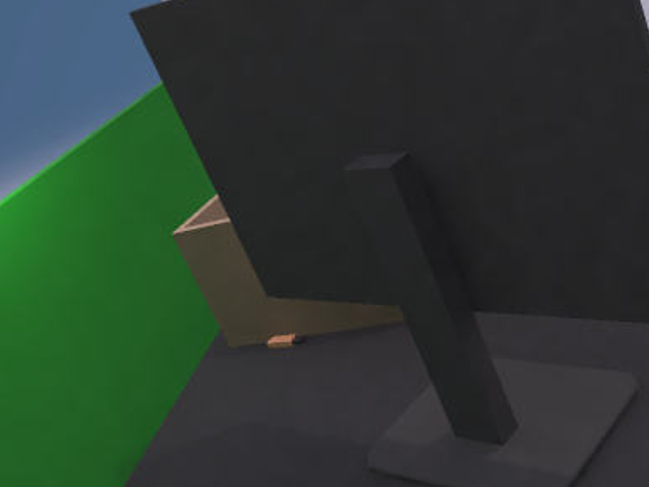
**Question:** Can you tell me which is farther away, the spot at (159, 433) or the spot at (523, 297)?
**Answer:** The spot at (159, 433)

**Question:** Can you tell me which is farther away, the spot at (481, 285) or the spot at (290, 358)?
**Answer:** The spot at (290, 358)

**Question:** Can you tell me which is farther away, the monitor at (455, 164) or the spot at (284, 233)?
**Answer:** The spot at (284, 233)

